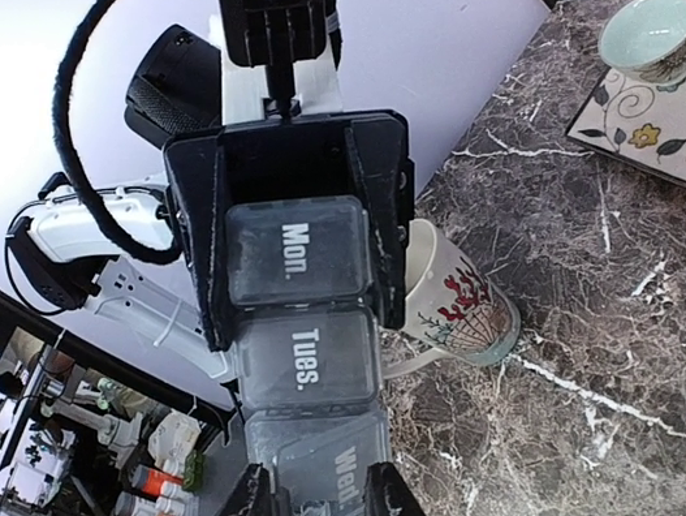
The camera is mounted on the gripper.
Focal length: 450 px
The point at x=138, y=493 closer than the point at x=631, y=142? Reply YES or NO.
NO
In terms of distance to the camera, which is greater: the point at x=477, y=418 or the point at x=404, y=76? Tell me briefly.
The point at x=404, y=76 is deeper.
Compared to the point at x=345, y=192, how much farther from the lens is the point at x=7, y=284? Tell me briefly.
17.9 inches more distance.
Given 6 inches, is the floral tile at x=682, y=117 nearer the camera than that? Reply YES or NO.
NO
